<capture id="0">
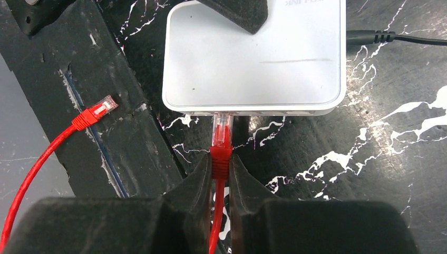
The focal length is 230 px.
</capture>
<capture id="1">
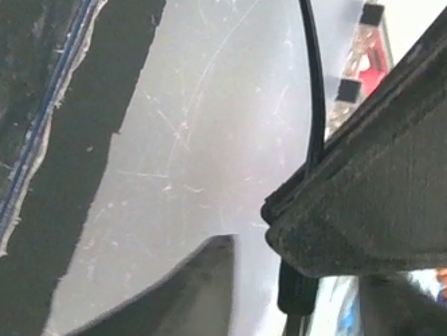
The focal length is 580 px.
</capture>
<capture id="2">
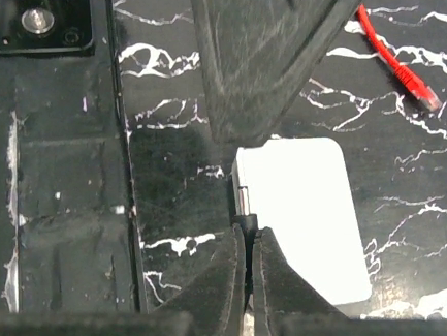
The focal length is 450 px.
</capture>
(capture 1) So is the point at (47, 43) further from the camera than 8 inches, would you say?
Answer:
yes
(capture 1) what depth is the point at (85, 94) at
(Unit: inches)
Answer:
11.8 inches
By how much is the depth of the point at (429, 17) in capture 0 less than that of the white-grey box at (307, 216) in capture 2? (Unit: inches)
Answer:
5.5 inches
